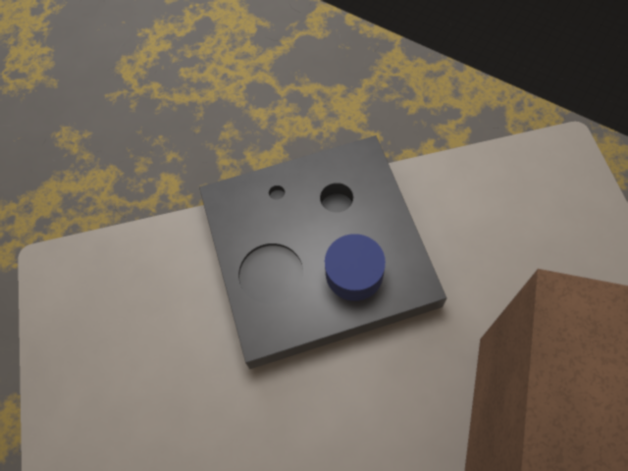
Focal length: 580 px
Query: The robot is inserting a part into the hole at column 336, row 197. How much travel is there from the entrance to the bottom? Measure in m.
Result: 0.018
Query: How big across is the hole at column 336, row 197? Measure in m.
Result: 0.027
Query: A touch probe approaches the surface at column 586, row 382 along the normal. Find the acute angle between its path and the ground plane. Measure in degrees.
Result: 90
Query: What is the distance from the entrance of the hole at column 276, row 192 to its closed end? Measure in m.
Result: 0.008
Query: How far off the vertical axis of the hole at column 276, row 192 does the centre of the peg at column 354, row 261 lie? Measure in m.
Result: 0.094
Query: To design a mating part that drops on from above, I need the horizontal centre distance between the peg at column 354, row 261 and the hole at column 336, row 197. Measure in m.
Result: 0.067
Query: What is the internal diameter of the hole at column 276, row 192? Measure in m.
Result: 0.014
